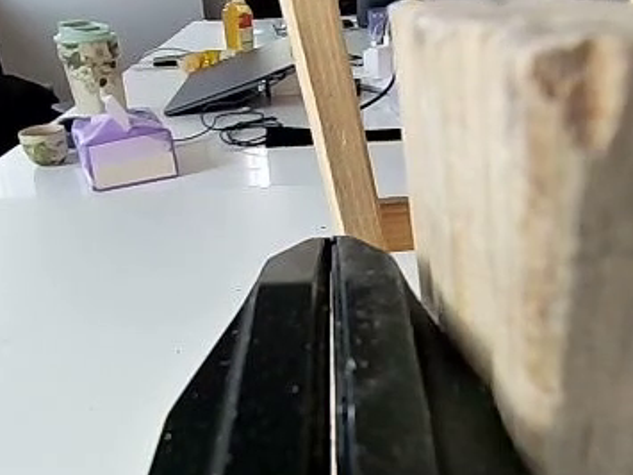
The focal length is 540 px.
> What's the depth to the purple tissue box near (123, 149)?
24.1 inches
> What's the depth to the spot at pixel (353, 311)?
2.8 inches
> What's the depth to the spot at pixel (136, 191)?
24.1 inches
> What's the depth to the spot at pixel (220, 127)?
32.2 inches
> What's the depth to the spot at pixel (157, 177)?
25.2 inches
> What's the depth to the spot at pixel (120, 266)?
18.4 inches
